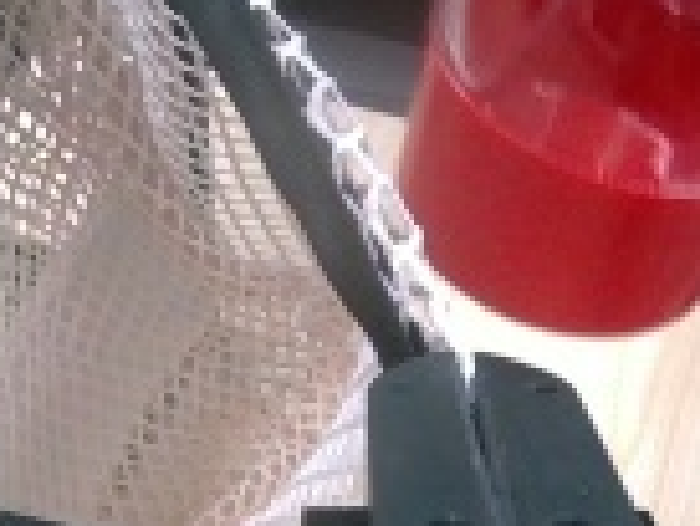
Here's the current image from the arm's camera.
Q: If you measured straight from the spot at <533, 28> to the spot at <441, 446> with a ruler, what would you get? Round it. Tell me briefly.
A: Somewhere around 9 cm.
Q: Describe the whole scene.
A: A pale mesh net fills the left side, with a dark strip and white looped stitching running down to the dark gripper at the bottom. At the upper right, a container that is red and partly see-through sits on a light, wood-like surface. The picture is a blurry close-up.
Q: Estimate, in the real 3D scene, the distance from the spot at <610, 278> to the point at <625, 74>. Round it. Tell me briefly.
A: About 4 cm, straight-line.
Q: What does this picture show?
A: It shows a close-up of a dark gripper by the white-stitched edge of some cream-coloured netting, beside a red container on a pale surface.
Q: depth from camera for the spot at <631, 278>
Round it. Answer in a sentence.
A: The spot at <631, 278> sits about 19 cm away.
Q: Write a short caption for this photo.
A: A dark gripper at the edge of a pale mesh net, with a red container nearby.
